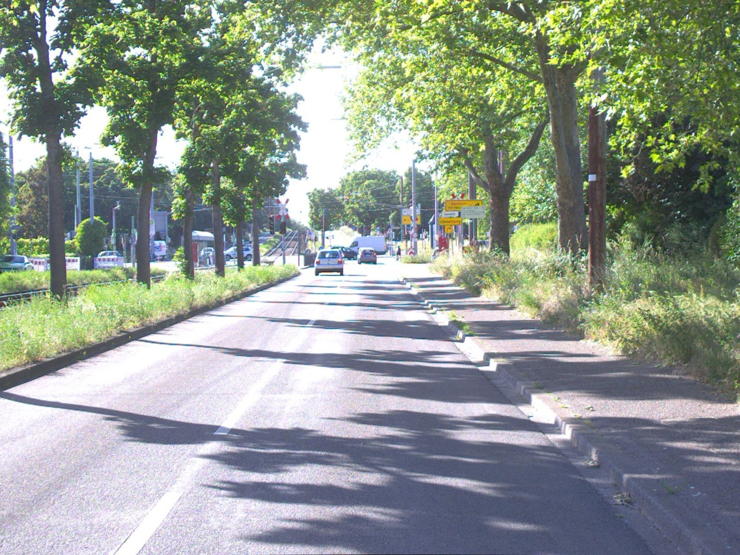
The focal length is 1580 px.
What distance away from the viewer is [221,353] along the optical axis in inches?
877

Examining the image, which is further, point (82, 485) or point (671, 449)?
point (671, 449)

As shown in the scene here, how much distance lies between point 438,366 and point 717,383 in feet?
16.8

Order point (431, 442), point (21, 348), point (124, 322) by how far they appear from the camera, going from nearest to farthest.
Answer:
point (431, 442) → point (21, 348) → point (124, 322)

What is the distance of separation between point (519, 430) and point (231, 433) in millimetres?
2368

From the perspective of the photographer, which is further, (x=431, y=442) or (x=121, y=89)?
(x=121, y=89)

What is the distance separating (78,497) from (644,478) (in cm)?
349

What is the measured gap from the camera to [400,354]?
73.4 feet

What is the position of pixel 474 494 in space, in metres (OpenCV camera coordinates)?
(0.64, 1.31, 9.63)

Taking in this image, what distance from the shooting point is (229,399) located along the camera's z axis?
15.6 meters

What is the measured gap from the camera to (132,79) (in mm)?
29605

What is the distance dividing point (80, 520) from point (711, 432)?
16.6 feet

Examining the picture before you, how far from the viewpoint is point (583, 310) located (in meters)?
25.3

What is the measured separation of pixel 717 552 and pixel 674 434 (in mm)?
4377

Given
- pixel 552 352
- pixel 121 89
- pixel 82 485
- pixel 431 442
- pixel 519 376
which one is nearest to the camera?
pixel 82 485

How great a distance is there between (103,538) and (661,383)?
8595mm

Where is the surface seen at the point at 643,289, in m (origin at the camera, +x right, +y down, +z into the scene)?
(4.32, 0.19, 25.07)

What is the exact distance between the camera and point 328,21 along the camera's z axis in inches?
1608

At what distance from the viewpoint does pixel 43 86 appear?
1094 inches

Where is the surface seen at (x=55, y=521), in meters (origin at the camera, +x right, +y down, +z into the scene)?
(-1.72, 1.33, 8.70)

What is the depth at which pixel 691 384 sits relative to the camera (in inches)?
615

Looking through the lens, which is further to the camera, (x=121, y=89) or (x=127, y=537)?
(x=121, y=89)

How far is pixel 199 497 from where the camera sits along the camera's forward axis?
31.5 feet
